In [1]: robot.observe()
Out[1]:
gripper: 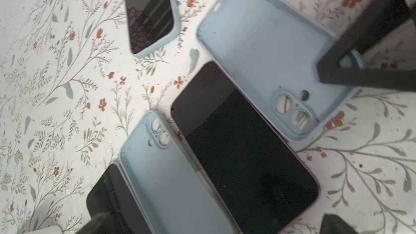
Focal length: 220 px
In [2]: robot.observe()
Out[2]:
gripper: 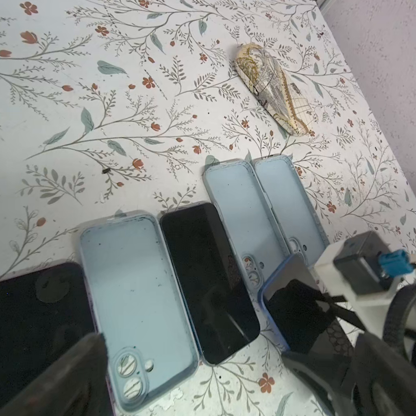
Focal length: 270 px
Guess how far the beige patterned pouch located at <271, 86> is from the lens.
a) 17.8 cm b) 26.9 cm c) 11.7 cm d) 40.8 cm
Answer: d) 40.8 cm
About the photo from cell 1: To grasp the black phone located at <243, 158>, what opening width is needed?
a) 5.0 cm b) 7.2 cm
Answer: b) 7.2 cm
